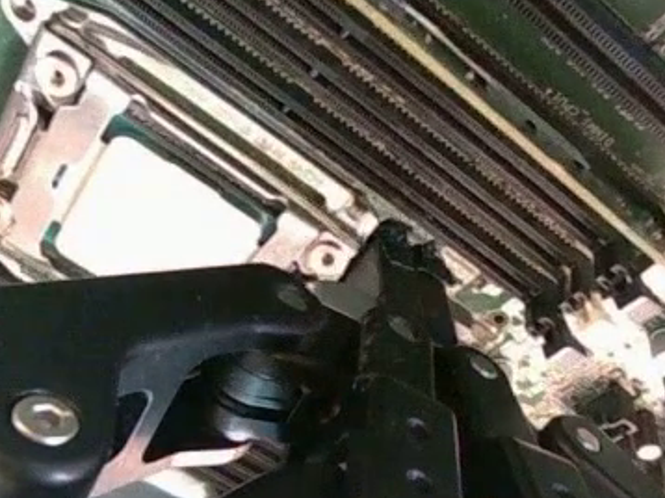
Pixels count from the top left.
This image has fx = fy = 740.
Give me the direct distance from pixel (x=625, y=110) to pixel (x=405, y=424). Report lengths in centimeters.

Approx. 8.8 centimeters

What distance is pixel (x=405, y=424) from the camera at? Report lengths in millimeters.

Approx. 88 millimeters

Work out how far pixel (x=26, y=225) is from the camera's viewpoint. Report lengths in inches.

Approx. 7.1 inches

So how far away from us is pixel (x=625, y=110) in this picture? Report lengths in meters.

Approx. 0.144 meters

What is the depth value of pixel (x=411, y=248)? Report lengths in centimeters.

Approx. 15.0 centimeters

